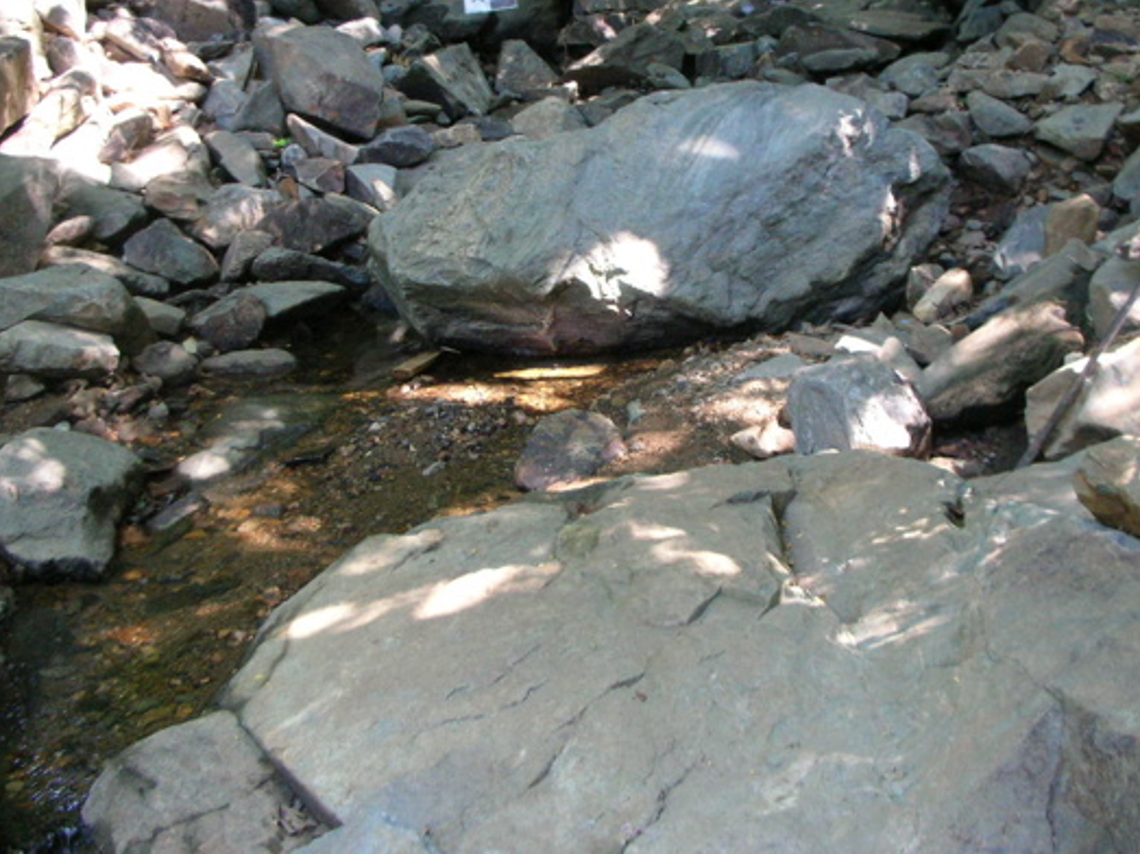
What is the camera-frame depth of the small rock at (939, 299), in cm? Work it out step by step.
Opposite edges: (915, 319), (971, 274)
Actual span across the view ≈ 20.2 cm
Span in the image = √((971 - 915)² + (319 - 274)²) = 72 px
Focal length ≈ 1410 px
Distance = focal length · actual span / span in the image = 1410 · 20.2 / 72 = 395.6 cm
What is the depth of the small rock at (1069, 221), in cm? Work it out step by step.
Opposite edges: (1092, 197), (1046, 255)
Actual span across the view ≈ 22.7 cm
Span in the image = √((1092 - 1046)² + (255 - 197)²) = 74 px
Distance = focal length · actual span / span in the image = 1410 · 22.7 / 74 = 432.5 cm
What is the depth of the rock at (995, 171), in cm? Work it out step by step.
Opposite edges: (959, 157), (1031, 173)
Actual span across the view ≈ 25.3 cm
Span in the image = √((1031 - 959)² + (173 - 157)²) = 74 px
Distance = focal length · actual span / span in the image = 1410 · 25.3 / 74 = 482.1 cm
